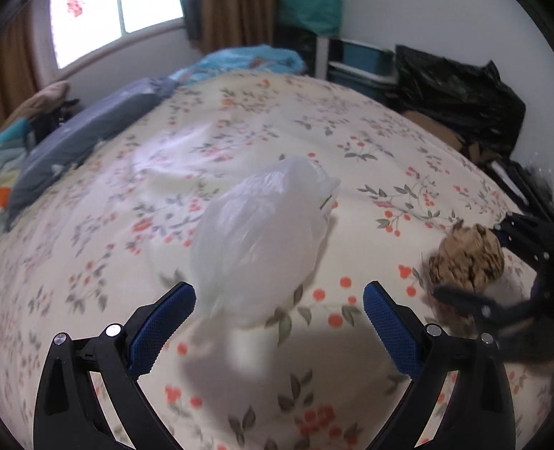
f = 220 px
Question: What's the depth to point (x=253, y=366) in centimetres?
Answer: 13.8

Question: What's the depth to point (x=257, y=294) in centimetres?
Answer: 12.9

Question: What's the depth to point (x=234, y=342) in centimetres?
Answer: 15.0

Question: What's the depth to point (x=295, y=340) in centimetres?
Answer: 14.9

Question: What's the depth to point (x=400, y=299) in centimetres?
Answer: 16.1

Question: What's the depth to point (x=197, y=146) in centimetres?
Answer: 33.7

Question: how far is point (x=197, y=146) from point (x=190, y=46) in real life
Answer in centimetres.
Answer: 152.9

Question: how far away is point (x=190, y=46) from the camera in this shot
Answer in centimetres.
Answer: 115.0

